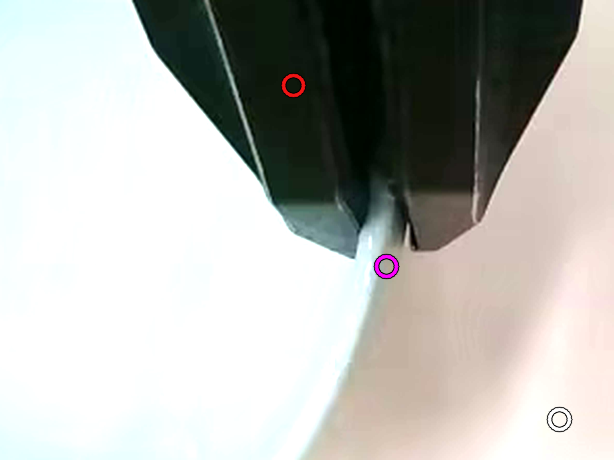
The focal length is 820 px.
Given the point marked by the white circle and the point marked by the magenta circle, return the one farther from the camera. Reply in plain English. Given the point marked by the white circle and the point marked by the magenta circle, the farther one from the lens is the point marked by the white circle.
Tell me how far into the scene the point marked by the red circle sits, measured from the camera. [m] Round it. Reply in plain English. From where the picture was taken, the point marked by the red circle is about 0.07 m away.
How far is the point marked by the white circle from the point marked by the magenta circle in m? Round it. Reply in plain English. Measured in 3D, the distance from the point marked by the white circle to the point marked by the magenta circle is 0.10 m.
